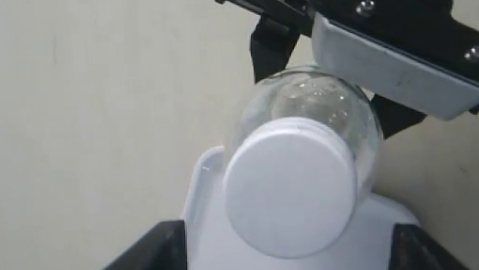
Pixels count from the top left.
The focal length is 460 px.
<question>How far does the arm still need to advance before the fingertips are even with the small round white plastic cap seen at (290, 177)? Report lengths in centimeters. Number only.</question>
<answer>1.7</answer>
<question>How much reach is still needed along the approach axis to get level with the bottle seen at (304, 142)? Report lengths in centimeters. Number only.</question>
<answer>1.9</answer>
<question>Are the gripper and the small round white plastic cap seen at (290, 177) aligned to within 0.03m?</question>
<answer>yes</answer>
